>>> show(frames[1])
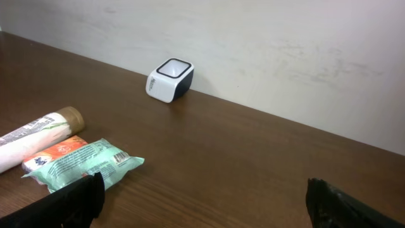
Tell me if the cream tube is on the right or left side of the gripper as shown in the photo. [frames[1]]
left
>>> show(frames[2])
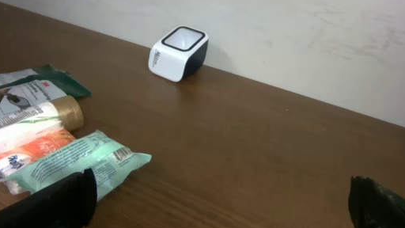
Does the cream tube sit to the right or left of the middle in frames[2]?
left
